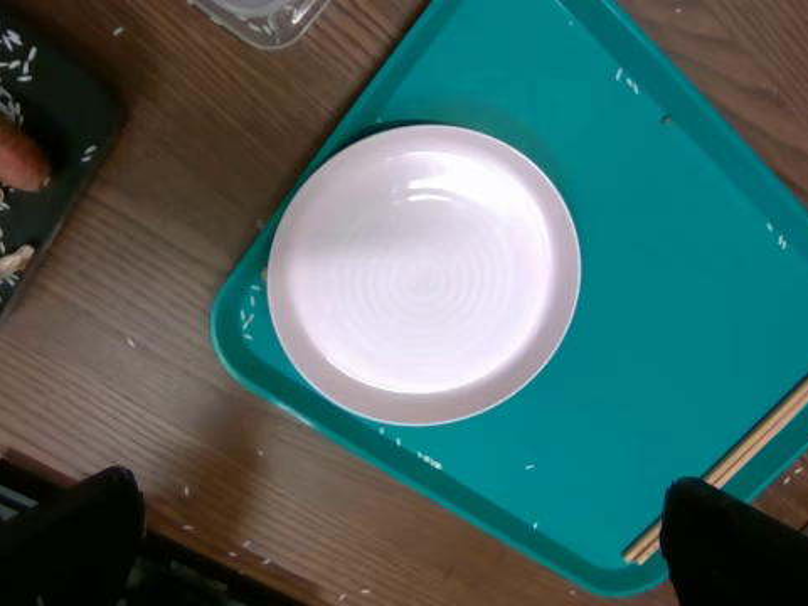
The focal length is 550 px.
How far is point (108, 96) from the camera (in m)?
0.282
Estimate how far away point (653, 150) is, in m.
0.332
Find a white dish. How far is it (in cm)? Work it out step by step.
Position in the image: (426, 261)
Endpoints: (268, 276), (579, 276)
Apparent span = 579 − 268 = 311 px
Real span ≈ 19.1 cm
Distance = focal length × real span ÷ apparent span = 550 × 19.1 ÷ 311 = 33.8 cm
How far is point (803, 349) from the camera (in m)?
0.395
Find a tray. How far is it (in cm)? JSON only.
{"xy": [726, 292], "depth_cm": 37.2}
